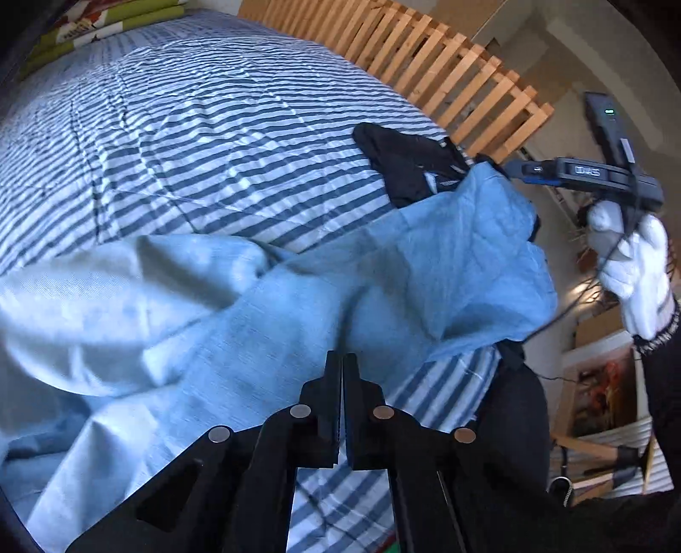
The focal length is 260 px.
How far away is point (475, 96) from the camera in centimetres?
46.3

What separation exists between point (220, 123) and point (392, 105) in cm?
44.5

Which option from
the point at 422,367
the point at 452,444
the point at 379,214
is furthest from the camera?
the point at 379,214

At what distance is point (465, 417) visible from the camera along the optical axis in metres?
0.233

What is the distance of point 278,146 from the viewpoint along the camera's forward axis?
30.6 centimetres

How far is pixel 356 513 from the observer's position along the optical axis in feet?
0.524

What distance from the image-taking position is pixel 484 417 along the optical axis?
23.6cm

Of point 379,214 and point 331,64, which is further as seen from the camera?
point 331,64

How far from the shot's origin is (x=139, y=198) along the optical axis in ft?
0.658

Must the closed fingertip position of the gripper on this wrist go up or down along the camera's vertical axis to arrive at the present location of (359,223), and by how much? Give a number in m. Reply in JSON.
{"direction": "up", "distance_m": 0.109}

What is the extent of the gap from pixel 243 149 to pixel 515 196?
35.2cm

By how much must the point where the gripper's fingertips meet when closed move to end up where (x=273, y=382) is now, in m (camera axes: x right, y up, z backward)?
(-0.038, -0.018, -0.008)

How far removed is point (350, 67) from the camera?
0.595m

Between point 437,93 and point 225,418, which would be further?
point 437,93

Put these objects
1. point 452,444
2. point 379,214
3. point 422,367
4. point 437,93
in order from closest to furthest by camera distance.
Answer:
1. point 452,444
2. point 422,367
3. point 379,214
4. point 437,93

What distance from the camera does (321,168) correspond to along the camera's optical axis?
0.319 metres

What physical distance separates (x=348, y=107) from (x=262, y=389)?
517 mm

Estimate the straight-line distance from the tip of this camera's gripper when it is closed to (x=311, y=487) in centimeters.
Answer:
12.5

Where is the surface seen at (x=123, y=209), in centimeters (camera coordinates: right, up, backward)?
(-21.7, 7.8, -18.8)

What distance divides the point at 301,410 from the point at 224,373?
7.8 centimetres

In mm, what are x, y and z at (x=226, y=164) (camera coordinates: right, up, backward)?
(-133, 143, -262)

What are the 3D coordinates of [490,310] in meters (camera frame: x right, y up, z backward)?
(0.167, -0.026, -0.263)

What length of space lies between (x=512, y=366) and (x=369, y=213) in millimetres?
271

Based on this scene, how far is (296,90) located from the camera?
1.319 feet

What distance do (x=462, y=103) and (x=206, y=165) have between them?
0.600 metres

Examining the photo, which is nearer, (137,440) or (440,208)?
(137,440)

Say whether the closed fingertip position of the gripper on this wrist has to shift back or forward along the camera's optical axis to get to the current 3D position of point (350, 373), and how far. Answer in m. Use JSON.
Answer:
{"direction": "back", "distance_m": 0.026}
